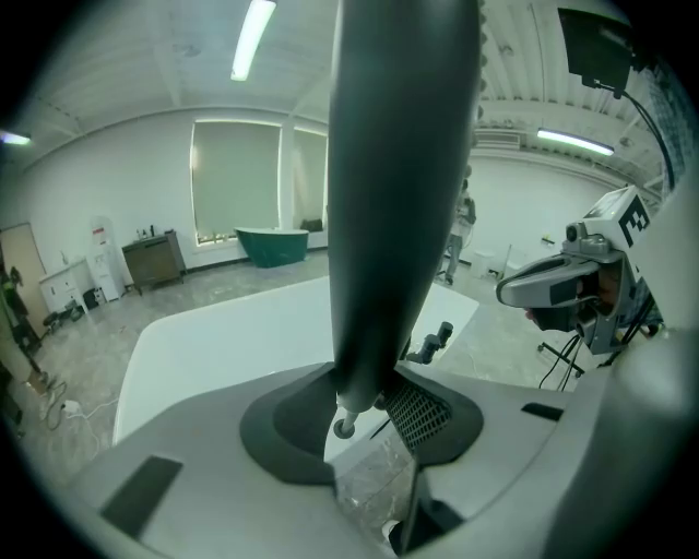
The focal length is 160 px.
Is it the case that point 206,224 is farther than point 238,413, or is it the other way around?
point 206,224

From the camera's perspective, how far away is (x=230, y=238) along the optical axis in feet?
8.497

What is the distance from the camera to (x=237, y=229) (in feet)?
7.048

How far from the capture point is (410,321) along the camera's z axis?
2.99 inches

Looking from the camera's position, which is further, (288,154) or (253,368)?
(288,154)

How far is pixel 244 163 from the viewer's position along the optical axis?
226.9 cm

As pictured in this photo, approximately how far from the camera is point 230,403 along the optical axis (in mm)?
71

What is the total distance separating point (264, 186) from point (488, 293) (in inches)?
172.41

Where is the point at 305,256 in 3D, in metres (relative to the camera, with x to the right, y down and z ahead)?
(-0.948, -0.427, 3.065)

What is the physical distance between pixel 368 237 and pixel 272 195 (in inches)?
141.91

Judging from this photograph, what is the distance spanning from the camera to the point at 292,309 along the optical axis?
2.350 ft

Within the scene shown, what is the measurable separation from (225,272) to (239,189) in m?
1.509

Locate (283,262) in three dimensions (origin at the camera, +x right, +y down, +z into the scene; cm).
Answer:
(-123.4, -27.3, 271.6)

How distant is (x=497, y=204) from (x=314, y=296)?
4128mm

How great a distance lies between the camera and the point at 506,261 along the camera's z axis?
2.856 metres

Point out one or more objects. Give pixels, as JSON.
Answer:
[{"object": "small fitting", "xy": [345, 427]}]

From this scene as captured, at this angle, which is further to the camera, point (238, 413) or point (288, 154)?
point (288, 154)

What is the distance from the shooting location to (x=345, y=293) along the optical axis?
7.2 centimetres
